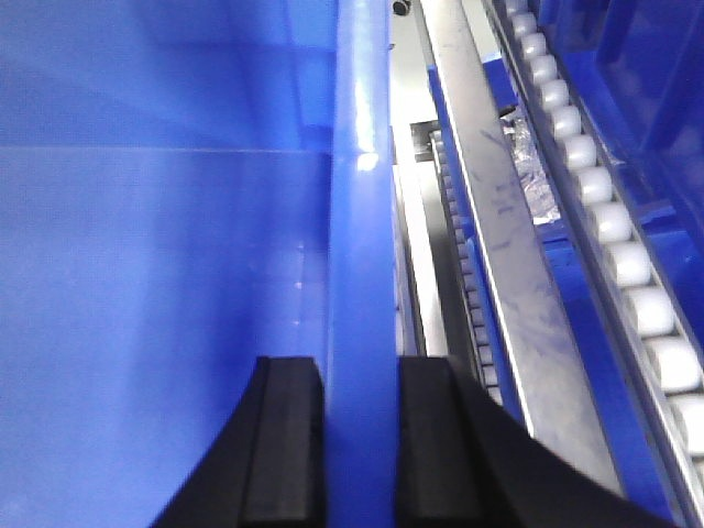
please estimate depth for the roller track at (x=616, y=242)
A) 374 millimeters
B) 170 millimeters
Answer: A
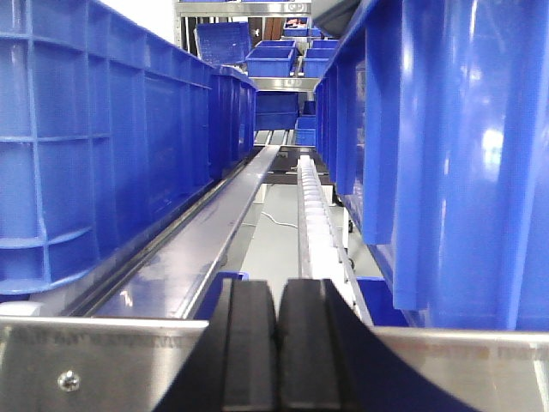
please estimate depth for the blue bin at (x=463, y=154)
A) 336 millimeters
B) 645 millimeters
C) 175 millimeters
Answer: C
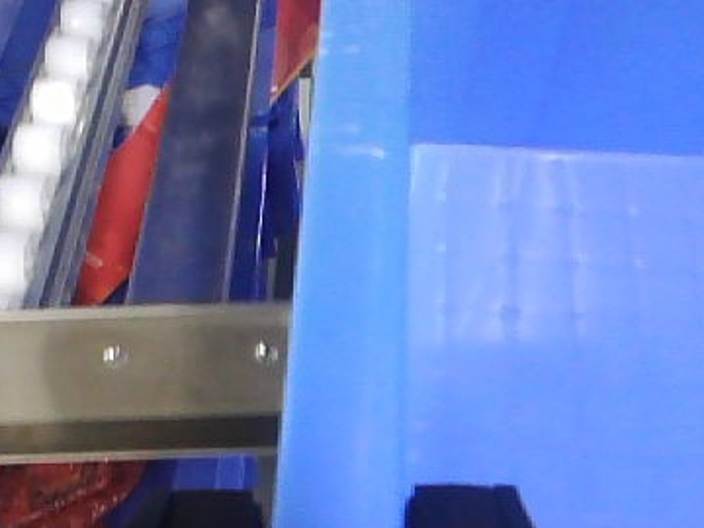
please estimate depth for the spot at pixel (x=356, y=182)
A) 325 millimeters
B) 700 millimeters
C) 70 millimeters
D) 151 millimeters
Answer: D
